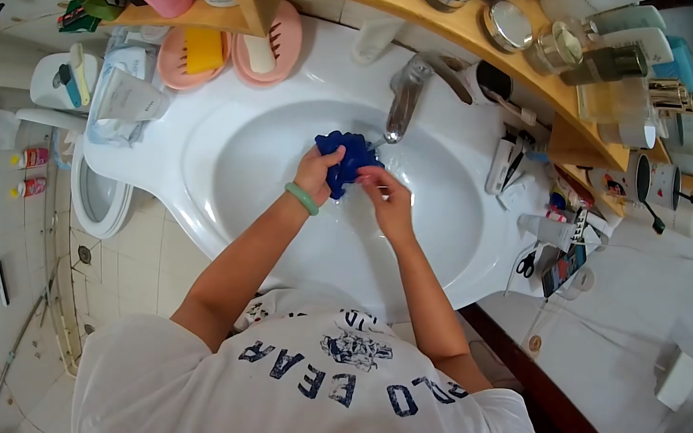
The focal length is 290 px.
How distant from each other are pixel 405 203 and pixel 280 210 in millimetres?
191

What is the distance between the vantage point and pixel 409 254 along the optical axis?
43.5 cm

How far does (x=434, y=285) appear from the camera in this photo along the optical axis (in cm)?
43.4

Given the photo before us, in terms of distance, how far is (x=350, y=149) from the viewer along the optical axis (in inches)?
19.24

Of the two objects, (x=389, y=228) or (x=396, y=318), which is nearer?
(x=389, y=228)

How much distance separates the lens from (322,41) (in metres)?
0.44

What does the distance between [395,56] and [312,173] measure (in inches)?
10.60

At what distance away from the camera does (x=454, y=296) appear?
619mm

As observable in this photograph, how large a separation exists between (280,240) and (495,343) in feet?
2.54

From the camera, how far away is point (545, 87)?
191 millimetres

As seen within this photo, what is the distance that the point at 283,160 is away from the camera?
575 millimetres

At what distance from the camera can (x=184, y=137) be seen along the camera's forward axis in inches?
17.55

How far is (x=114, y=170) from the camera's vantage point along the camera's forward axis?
1.423ft

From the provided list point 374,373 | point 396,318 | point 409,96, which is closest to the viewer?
point 374,373

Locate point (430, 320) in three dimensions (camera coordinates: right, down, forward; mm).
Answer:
(127, 152, 401)

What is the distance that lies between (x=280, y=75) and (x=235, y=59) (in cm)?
8.4

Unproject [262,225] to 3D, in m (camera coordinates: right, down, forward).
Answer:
(-0.119, 0.012, 0.403)

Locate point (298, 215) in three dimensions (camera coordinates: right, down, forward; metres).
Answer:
(-0.071, -0.001, 0.425)

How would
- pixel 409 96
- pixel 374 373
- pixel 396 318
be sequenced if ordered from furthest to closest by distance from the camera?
pixel 396 318, pixel 409 96, pixel 374 373

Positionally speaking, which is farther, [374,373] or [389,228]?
[389,228]

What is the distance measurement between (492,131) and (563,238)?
251 millimetres

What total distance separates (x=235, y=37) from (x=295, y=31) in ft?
0.34
